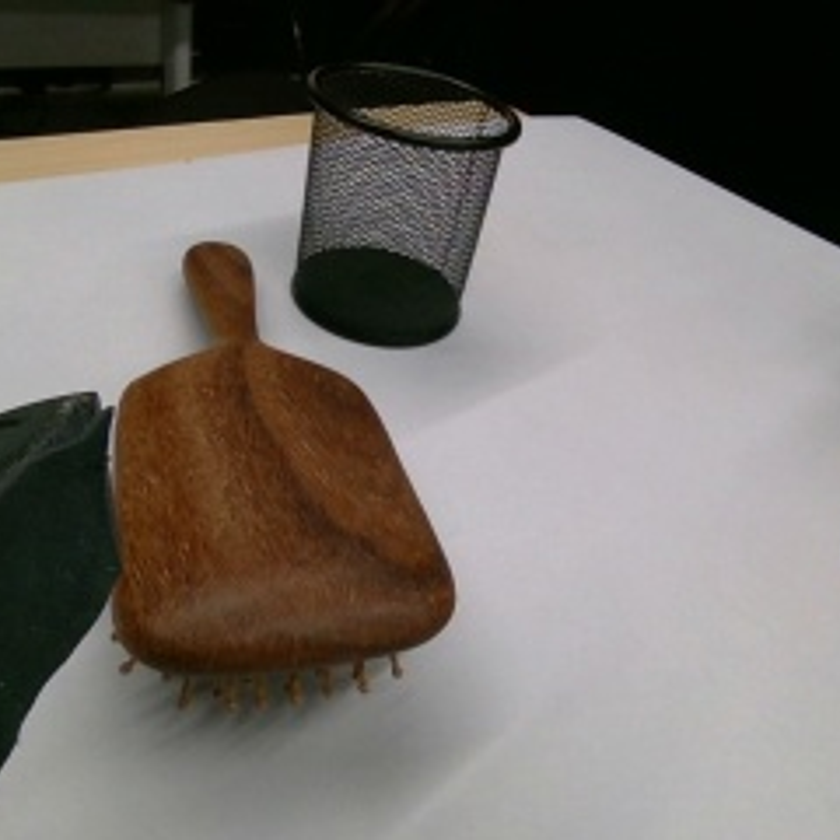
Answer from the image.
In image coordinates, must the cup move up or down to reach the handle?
Down.
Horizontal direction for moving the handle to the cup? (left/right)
Right.
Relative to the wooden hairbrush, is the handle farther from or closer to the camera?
Farther.
